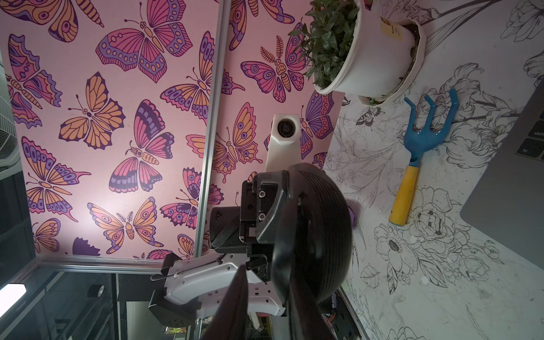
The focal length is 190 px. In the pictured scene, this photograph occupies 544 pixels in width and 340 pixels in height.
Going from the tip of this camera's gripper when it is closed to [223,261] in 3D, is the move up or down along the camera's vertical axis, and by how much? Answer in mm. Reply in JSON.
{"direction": "down", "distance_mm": 113}

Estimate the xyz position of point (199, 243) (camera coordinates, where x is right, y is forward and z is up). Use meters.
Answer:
(-0.265, 0.752, -0.282)

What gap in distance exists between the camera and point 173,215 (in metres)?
0.721

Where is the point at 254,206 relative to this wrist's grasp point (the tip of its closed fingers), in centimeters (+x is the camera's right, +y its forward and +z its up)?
(-1.6, 12.2, 0.9)

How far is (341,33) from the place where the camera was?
0.345 metres

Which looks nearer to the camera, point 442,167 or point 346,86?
point 442,167

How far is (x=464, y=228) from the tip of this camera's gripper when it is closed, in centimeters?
32.0

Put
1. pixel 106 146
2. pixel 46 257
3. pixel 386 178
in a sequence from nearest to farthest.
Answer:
1. pixel 386 178
2. pixel 106 146
3. pixel 46 257

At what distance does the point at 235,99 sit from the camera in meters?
0.608

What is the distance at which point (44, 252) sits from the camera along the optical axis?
697 mm

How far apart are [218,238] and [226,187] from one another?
455 millimetres

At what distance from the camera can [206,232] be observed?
2.492 ft

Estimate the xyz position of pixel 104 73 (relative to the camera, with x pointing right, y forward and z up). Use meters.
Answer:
(-0.464, 0.542, 0.246)

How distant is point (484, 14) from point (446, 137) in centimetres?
16.3

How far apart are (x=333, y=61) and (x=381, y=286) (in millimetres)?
420

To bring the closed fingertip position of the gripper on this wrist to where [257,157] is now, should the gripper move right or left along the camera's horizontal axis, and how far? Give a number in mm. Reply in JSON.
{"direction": "left", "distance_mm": 36}

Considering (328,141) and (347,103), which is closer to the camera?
(347,103)

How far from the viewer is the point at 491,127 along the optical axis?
24.8 centimetres

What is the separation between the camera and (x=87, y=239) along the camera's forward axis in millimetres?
706

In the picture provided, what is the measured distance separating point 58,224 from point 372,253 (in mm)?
999

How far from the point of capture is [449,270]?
273mm

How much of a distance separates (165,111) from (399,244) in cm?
67.9

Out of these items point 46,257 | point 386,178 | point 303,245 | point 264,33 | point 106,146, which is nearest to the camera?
point 303,245

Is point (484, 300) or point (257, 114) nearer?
point (484, 300)

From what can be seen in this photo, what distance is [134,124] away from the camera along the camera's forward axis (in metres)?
0.597

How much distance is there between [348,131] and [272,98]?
255 mm

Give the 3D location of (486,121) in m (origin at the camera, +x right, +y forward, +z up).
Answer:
(0.293, 0.254, 0.056)
